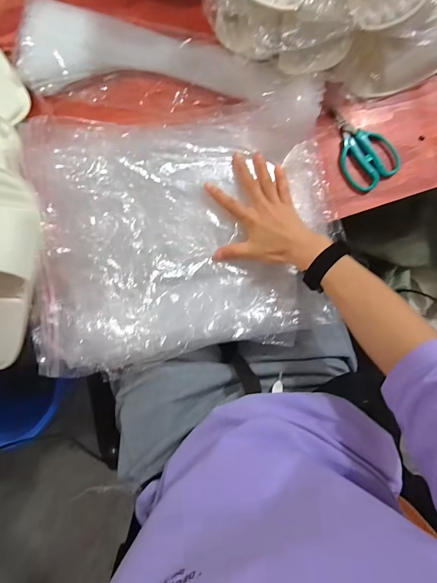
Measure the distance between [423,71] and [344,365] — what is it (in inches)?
17.77

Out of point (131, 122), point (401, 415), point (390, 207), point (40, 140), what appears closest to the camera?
point (401, 415)

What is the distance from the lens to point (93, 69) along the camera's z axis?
18.42 inches

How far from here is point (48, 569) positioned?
34.84 inches

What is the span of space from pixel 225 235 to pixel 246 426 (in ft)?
0.850

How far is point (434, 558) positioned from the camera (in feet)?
0.712

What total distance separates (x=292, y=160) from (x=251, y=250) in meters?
0.150

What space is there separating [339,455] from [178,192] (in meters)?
0.380

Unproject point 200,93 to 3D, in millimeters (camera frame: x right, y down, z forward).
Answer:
(-25, -290, 474)

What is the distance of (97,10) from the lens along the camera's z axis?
18.97 inches

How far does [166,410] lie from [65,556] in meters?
0.804

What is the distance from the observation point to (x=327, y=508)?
0.279 meters

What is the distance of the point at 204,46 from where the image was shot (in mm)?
470

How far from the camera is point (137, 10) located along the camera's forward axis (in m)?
0.488

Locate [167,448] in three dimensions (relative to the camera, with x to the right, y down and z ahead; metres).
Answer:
(-0.066, 0.206, 0.429)

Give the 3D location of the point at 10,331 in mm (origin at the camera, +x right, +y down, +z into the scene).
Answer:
(-253, 49, 402)

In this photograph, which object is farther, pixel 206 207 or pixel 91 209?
pixel 206 207

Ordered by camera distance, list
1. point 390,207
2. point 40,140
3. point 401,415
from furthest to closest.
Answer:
point 390,207 → point 40,140 → point 401,415

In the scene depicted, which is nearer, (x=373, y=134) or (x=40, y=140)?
(x=40, y=140)

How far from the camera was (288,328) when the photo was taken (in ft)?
1.431

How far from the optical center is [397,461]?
1.264 feet

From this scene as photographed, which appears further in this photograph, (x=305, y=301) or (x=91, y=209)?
(x=305, y=301)

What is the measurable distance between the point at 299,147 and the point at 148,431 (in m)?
0.448
